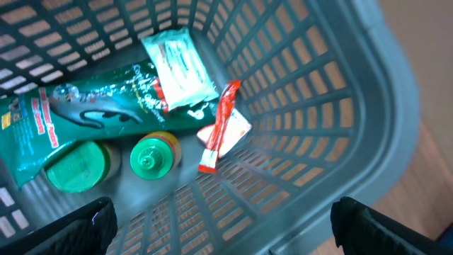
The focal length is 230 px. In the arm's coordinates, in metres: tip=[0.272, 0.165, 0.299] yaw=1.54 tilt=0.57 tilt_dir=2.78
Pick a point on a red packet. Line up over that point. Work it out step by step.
Red packet: pixel (207, 167)
Spot straight below the gripper: (190, 161)
Gap right in the image ~ 0.022 m
Gap up in the image ~ -0.005 m
Image right, in the arm's axes = (cos(yaw), sin(yaw)) = (cos(1.54), sin(1.54)) = (0.031, 1.000)
Image up, in the arm's axes = (-sin(yaw), cos(yaw)) = (-1.000, 0.031)
Move = gap right * image right + gap up * image up = 0.022 * (0.031, 1.000) + (-0.005) * (-1.000, 0.031) = (0.006, 0.022) m
Goal = tip + move = (0.272, 0.165) + (0.006, 0.022) = (0.278, 0.187) m
Length of the move = sqrt(0.006**2 + 0.022**2) = 0.023 m
Lined up before moving (within 0.02 m)? 0.023 >= 0.02, so no
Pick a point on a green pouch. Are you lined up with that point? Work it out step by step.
Green pouch: pixel (109, 105)
Spot straight below the gripper: (190, 161)
Gap right in the image ~ -0.117 m
Gap up in the image ~ 0.079 m
Image right, in the arm's axes = (cos(yaw), sin(yaw)) = (cos(1.54), sin(1.54)) = (0.031, 1.000)
Image up, in the arm's axes = (-sin(yaw), cos(yaw)) = (-1.000, 0.031)
Move = gap right * image right + gap up * image up = -0.117 * (0.031, 1.000) + 0.079 * (-1.000, 0.031) = (-0.083, -0.115) m
Goal = tip + move = (0.272, 0.165) + (-0.083, -0.115) = (0.189, 0.050) m
Length of the move = sqrt((-0.083)**2 + (-0.115)**2) = 0.142 m
Lined up (within 0.02 m)? 0.142 >= 0.02, so no
